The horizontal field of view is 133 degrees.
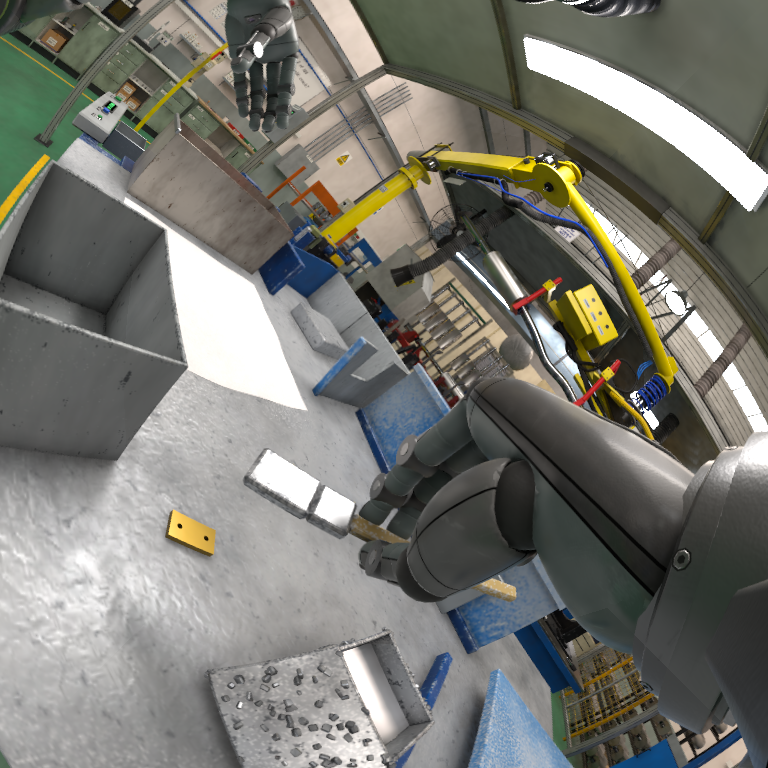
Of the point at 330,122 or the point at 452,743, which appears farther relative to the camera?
the point at 330,122

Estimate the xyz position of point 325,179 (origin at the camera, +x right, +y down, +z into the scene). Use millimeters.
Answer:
(-1207, -4218, 5859)

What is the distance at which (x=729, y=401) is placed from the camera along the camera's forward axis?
6.222 meters

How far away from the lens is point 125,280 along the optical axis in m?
0.286

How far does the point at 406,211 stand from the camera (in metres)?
7.733

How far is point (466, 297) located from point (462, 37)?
7.315 metres

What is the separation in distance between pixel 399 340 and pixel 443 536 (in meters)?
3.526

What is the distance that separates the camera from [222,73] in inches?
119.42

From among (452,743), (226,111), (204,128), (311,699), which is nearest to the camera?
(311,699)

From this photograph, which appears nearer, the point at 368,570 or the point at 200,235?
the point at 368,570

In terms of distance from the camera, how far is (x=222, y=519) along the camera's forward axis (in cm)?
30.5

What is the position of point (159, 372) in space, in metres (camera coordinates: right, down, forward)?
(-0.152, -0.008, 0.189)

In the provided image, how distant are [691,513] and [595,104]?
5.954 feet

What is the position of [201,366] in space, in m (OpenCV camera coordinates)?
(-0.269, -0.026, 0.437)

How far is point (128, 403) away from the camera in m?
0.190

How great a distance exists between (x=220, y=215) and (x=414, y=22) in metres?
2.163

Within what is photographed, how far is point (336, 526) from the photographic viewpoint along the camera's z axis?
0.168m

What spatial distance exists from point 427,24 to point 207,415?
2522 mm

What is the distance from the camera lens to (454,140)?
6.321 metres

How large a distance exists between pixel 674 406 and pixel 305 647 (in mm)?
3168

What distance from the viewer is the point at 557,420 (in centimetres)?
8.3

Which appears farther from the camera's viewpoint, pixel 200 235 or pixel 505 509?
pixel 200 235

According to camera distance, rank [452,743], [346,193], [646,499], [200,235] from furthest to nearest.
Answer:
[346,193], [200,235], [452,743], [646,499]
